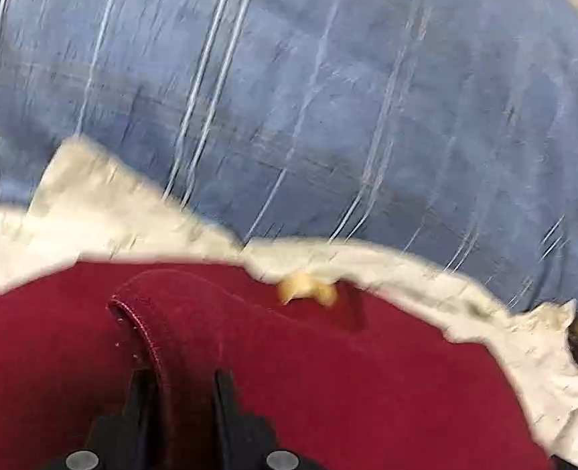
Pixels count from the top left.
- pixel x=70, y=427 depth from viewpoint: 4.7 inches
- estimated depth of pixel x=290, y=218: 13.1 inches
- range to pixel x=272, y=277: 11.8 inches
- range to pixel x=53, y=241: 8.8 inches
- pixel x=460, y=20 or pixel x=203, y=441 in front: pixel x=203, y=441
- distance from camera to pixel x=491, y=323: 18.6 inches
